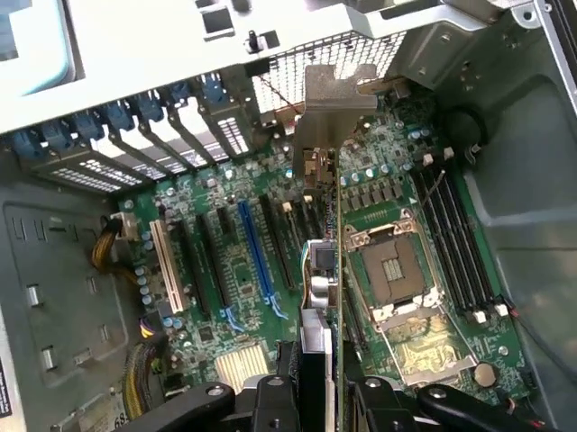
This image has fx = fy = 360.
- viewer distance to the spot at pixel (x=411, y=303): 0.321m
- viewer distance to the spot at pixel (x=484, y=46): 0.228m
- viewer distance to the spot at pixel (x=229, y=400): 0.090m
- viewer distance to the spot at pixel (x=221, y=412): 0.088m
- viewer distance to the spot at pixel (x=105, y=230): 0.273m
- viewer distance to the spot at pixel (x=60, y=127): 0.220m
